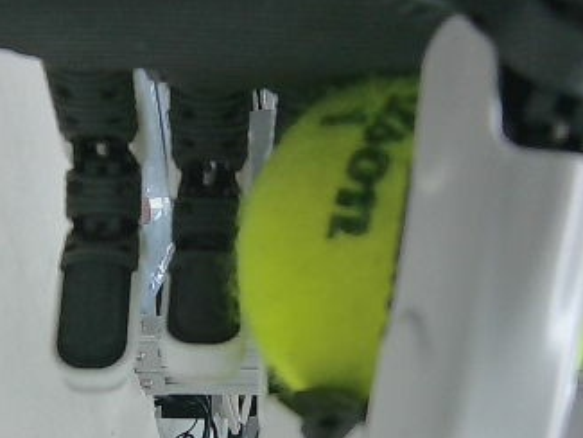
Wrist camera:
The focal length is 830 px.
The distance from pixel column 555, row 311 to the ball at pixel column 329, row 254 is 3.4 centimeters.
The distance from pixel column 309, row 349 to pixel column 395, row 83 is 3.7 centimeters.
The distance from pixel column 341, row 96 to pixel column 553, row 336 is 4.7 centimeters.
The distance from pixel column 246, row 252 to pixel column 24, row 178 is 38.5 centimeters.
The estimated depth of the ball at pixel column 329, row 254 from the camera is 10.8 centimeters.
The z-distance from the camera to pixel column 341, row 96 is 11.4 centimeters.
